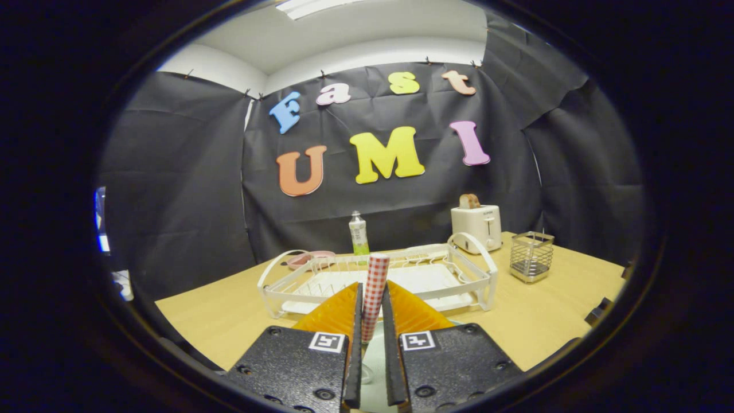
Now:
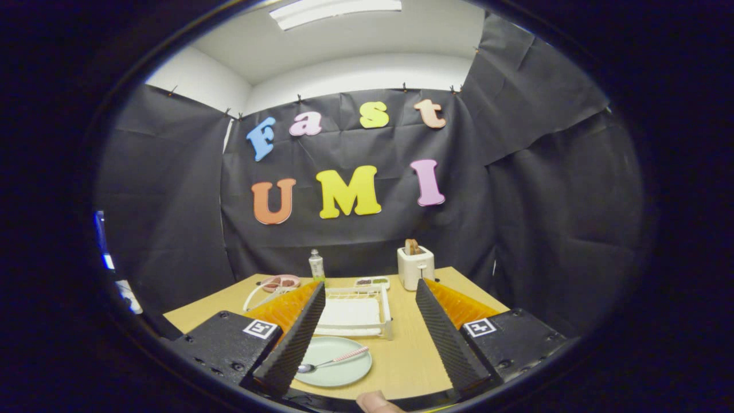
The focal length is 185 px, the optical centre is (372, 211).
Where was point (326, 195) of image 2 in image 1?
[362, 158]
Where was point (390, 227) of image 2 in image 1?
[436, 189]
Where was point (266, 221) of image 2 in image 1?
[294, 193]
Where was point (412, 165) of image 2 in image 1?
[451, 126]
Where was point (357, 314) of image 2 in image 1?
[429, 284]
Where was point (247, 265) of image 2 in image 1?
[271, 246]
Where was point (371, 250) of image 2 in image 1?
[417, 216]
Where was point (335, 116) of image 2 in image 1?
[364, 85]
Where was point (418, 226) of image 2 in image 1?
[466, 188]
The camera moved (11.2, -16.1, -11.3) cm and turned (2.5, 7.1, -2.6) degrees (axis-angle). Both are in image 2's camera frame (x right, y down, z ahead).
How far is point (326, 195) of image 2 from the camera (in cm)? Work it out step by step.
Same point in image 1: (362, 158)
Lens distortion: too large to triangulate
Depth ≈ 98.5 cm
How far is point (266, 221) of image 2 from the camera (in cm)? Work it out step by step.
Same point in image 1: (294, 193)
Lens distortion: too large to triangulate
Depth ≈ 96.3 cm
